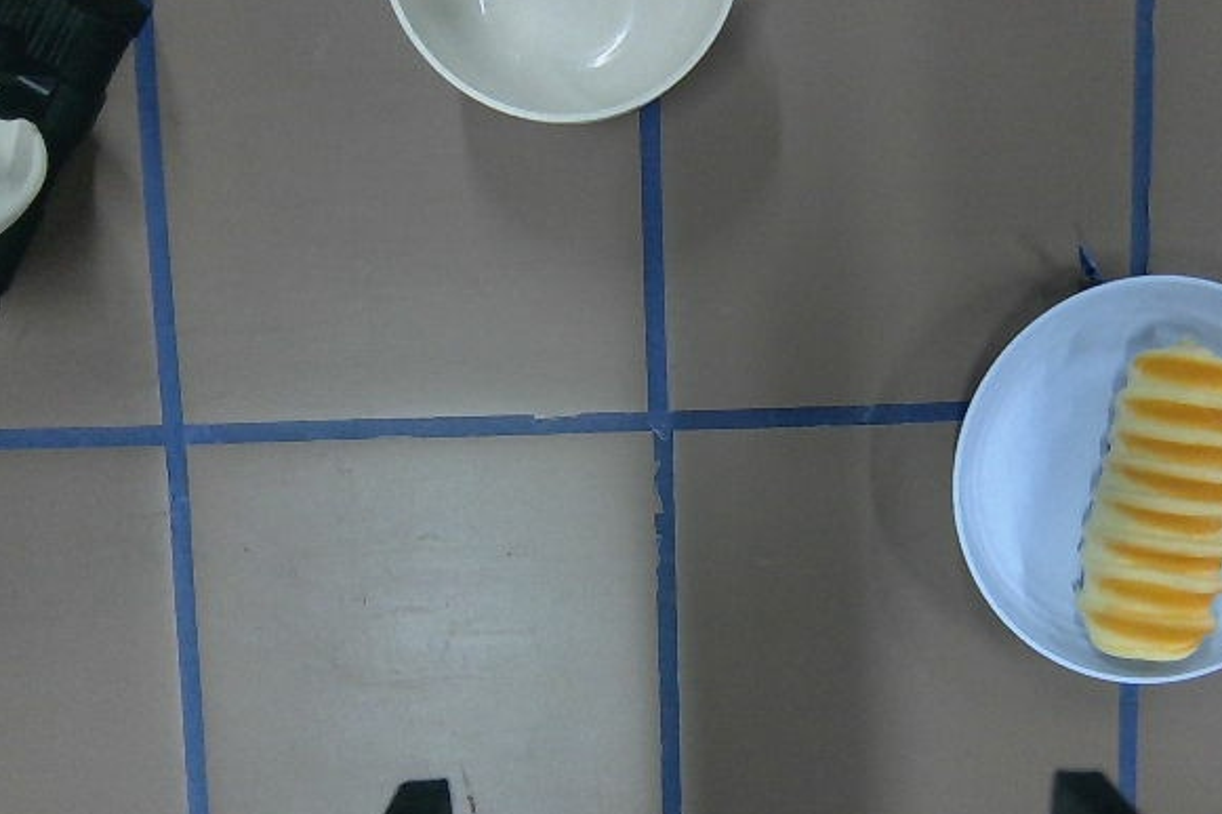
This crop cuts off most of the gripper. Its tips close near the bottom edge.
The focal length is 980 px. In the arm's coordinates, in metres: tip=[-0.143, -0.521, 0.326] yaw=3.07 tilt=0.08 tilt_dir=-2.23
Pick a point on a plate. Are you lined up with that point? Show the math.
Plate: at (1035, 421)
Going straight down, the gripper lands at: (671, 530)
Error right in the image ≈ 0.185 m
Error up in the image ≈ 0.050 m
Image right, in the arm's axes = (cos(yaw), sin(yaw)) = (cos(3.07), sin(3.07)) = (-0.997, 0.072)
Image up, in the arm's axes = (-sin(yaw), cos(yaw)) = (-0.072, -0.997)
Move = error right × image right + error up × image up = 0.185 × (-0.997, 0.072) + 0.050 × (-0.072, -0.997) = (-0.188, -0.037) m
New position = tip + move = (-0.143, -0.521) + (-0.188, -0.037) = (-0.331, -0.558) m
Length of the move = √((-0.188)² + (-0.037)²) = 0.192 m
Lined up (within 0.02 m)? 0.192 ≥ 0.02, so no
